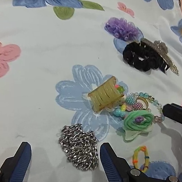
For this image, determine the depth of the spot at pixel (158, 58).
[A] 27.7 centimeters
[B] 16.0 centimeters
[A]
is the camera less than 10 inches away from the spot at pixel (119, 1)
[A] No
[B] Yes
[A]
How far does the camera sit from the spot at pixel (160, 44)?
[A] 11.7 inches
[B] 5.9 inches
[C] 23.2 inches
[A]
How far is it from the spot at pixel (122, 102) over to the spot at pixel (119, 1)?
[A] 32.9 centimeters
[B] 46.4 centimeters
[B]
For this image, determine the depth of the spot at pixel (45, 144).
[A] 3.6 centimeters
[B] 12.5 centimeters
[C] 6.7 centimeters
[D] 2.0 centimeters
[B]
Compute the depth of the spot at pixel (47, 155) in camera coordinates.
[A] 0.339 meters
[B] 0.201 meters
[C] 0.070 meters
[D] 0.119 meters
[D]
